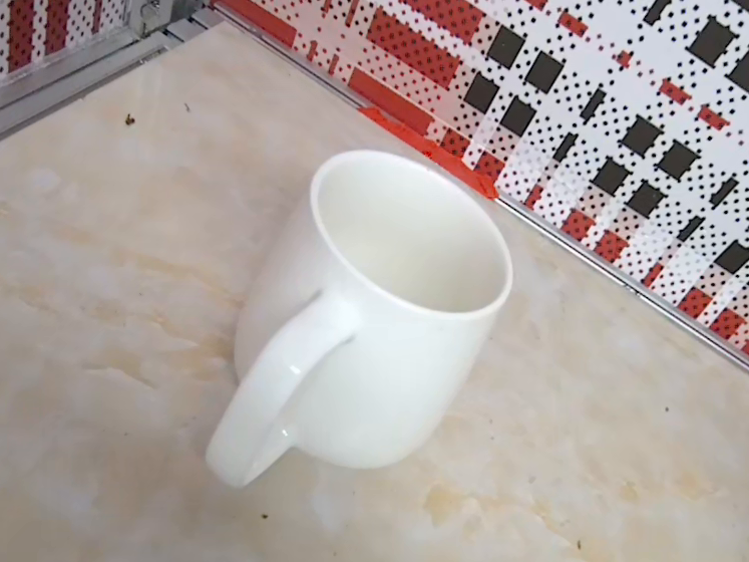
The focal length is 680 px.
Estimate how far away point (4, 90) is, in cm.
38.2
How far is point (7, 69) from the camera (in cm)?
39.1
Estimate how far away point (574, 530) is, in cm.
31.5
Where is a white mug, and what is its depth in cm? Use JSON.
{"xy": [415, 251], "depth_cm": 28.1}
